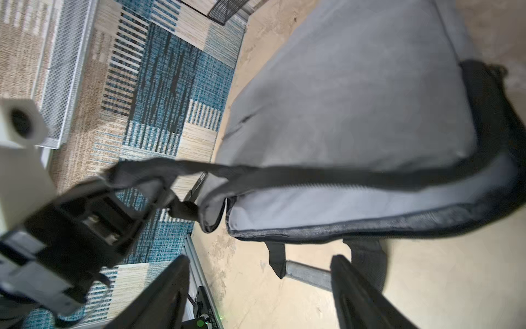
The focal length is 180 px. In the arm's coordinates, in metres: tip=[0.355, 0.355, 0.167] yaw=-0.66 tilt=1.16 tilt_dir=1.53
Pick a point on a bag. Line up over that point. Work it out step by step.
Bag: at (355, 99)
Spot straight below the gripper: (386, 257)
Gap right in the picture: about 0.025 m (as if seen from straight overhead; perspective puts the point's pixel left of the landing spot)
Gap up in the picture: about 0.133 m
Picture right, in the arm's axes = (cos(yaw), sin(yaw)) = (cos(-0.66), sin(-0.66)) = (0.790, -0.613)
Picture up, in the arm's axes = (-sin(yaw), cos(yaw)) = (0.613, 0.790)
Move = gap right * picture right + gap up * picture up = 0.025 * (0.790, -0.613) + 0.133 * (0.613, 0.790) = (0.101, 0.090) m
New position = tip + move = (0.355, 0.355) + (0.101, 0.090) = (0.456, 0.445) m
Length of the move = sqrt(0.101^2 + 0.090^2) = 0.135 m
Lined up before moving (within 0.02 m)? 0.135 >= 0.02, so no
